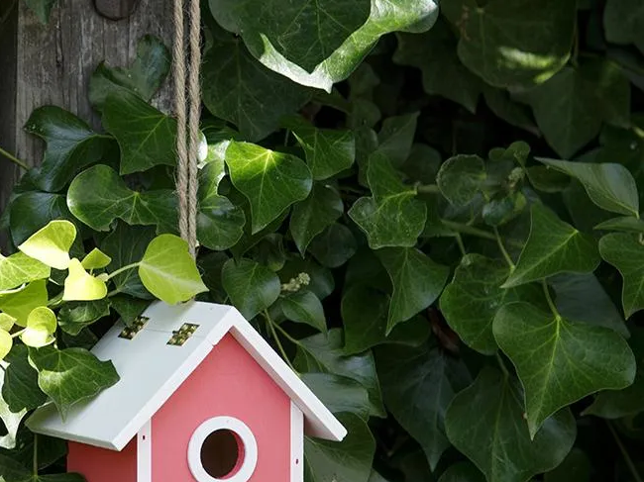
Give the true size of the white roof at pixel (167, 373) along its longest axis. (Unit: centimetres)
16 centimetres
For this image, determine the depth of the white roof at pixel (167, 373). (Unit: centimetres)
122 centimetres
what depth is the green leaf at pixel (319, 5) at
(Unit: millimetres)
1359 millimetres
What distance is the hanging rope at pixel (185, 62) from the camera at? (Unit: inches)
53 inches
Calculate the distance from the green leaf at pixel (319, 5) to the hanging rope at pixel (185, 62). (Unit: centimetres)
10 centimetres
